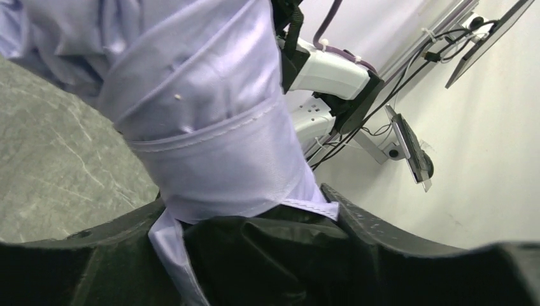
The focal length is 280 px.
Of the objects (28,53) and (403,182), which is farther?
(403,182)

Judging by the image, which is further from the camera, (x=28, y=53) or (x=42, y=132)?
(x=42, y=132)

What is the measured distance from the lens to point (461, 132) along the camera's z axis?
0.897 m

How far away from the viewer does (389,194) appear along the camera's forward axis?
3.530ft

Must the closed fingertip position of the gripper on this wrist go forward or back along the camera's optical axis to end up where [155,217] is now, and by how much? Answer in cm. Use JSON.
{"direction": "back", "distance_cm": 5.7}

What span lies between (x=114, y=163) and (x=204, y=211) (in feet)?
1.481

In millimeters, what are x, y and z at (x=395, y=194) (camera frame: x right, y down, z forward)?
(497, 157, 1076)

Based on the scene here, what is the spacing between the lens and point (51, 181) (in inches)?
14.53

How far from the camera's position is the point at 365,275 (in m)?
0.073

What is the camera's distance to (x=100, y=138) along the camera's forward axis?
0.487 meters

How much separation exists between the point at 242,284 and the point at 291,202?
29 mm

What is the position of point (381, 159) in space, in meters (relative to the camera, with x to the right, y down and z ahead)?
(0.314, 0.014, 0.766)

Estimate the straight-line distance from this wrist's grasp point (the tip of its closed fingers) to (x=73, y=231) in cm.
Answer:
31.7

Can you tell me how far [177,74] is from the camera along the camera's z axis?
6.4 cm

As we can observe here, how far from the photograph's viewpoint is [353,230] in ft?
0.277

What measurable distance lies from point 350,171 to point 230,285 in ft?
3.295

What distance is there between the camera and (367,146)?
76.7cm

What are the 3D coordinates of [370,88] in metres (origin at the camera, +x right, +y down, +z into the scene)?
(0.167, -0.109, 0.454)

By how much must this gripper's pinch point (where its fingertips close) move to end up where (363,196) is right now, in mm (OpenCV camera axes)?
(374, 146, 924)

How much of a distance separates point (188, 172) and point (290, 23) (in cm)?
24.2

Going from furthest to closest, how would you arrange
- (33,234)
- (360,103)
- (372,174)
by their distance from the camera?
(372,174) → (360,103) → (33,234)

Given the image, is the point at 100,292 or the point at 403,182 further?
the point at 403,182

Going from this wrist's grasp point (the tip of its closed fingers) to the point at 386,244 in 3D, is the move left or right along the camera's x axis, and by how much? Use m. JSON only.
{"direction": "right", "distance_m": 0.035}

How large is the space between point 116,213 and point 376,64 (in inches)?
25.69

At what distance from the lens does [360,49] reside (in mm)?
680

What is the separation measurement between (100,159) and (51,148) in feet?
0.219

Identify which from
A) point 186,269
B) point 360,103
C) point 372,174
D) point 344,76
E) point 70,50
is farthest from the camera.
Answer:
point 372,174
